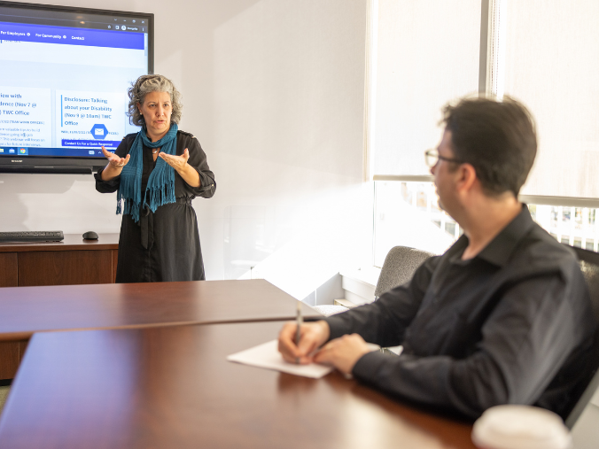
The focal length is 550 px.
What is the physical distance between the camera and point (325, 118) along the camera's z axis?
167 inches

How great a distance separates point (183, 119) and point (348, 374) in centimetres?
316

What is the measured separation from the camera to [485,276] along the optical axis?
109 cm

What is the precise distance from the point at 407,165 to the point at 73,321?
258 cm

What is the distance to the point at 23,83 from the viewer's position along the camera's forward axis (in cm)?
359

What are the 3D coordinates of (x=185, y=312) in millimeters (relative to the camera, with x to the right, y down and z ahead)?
(-358, 276, 1742)

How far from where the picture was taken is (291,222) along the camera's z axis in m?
4.25

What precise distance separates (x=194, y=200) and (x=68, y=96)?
1069mm

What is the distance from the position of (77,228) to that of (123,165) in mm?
1318

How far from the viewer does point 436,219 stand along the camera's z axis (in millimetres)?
3654

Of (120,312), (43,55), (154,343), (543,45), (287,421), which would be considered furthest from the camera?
(43,55)

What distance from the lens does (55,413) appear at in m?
0.99

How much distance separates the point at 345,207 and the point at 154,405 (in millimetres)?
3406

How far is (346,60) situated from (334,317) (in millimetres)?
3239

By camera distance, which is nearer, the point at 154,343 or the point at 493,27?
the point at 154,343

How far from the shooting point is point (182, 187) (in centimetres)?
280

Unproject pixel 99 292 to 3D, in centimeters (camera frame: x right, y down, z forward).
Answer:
(-73, 25, 203)

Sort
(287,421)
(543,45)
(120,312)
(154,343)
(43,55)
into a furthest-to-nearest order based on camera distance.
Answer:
(43,55)
(543,45)
(120,312)
(154,343)
(287,421)

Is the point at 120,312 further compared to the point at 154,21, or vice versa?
the point at 154,21

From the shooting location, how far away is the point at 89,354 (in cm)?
131

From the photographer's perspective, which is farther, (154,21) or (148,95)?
(154,21)

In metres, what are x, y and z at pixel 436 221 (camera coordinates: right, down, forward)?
(0.91, -0.02, 3.66)

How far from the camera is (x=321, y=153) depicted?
4259 mm
